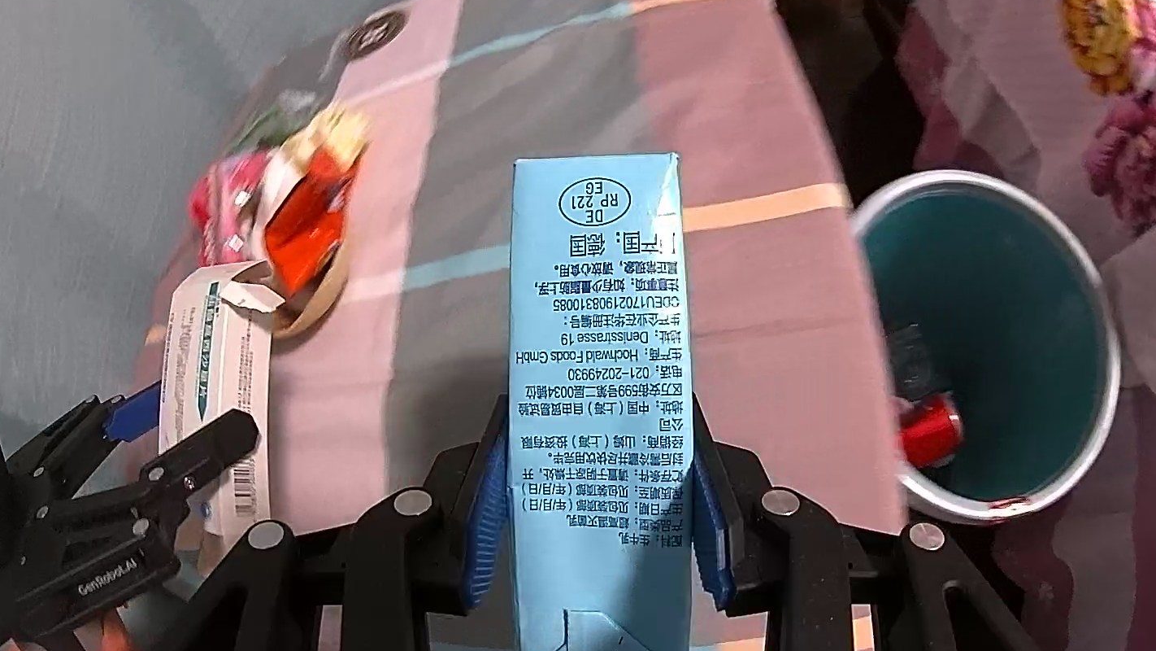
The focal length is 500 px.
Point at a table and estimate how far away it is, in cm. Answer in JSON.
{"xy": [606, 29], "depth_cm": 34.3}
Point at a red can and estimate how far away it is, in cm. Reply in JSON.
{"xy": [931, 432], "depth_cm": 32.6}
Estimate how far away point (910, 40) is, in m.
0.55
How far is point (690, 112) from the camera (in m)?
0.28
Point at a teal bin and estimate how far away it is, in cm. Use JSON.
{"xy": [1004, 347], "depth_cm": 32.6}
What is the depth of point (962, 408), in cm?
38.2
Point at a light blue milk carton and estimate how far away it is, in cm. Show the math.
Pixel: (597, 379)
Opposite edges: (505, 423), (692, 416)
Size in the image = √((692 − 505)² + (423 − 416)²) = 187 px
Real size ≈ 3.8 cm
Distance = focal length × real size ÷ size in the image = 500 × 3.8 ÷ 187 = 10.2 cm
